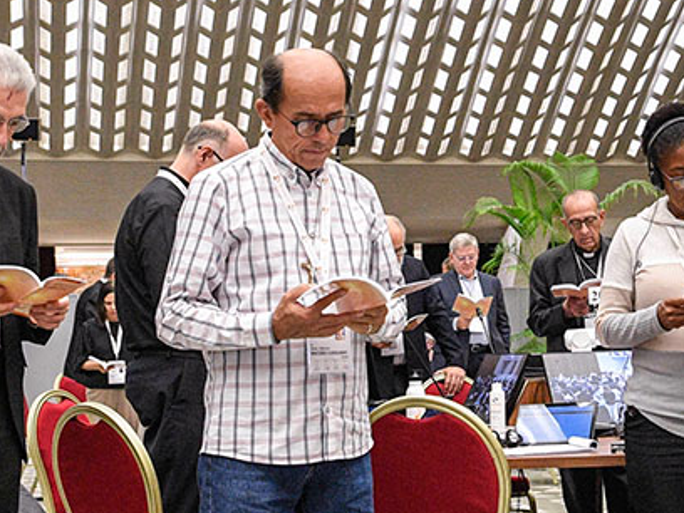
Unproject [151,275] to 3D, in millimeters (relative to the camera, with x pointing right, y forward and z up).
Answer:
(-538, 3826, -56)

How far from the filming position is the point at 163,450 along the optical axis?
3838mm

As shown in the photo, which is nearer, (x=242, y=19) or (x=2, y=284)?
(x=2, y=284)

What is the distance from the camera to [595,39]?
24339mm

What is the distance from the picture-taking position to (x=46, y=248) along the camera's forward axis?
27.1 m

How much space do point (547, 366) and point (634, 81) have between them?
71.1ft

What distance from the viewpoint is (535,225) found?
521 inches

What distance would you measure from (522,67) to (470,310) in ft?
63.8

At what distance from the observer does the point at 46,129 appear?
80.9 ft

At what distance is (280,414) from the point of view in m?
2.54

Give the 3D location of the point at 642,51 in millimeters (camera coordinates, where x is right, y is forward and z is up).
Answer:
(5788, 24438, 3976)

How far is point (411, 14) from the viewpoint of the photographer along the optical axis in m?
23.6

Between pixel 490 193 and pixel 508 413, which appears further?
pixel 490 193

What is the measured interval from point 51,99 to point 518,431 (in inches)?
839

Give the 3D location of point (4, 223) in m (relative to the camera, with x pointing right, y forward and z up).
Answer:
(-0.80, 3.24, 0.08)

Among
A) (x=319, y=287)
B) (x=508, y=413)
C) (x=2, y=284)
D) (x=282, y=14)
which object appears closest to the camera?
(x=319, y=287)

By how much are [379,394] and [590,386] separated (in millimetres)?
2090

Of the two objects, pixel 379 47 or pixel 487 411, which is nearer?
pixel 487 411

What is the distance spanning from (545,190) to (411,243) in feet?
40.0

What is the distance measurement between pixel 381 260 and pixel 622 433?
1145 mm

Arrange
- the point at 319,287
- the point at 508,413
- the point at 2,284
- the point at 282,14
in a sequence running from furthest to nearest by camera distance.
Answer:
1. the point at 282,14
2. the point at 508,413
3. the point at 2,284
4. the point at 319,287

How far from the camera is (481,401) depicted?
427 cm

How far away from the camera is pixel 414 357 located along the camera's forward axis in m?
7.46
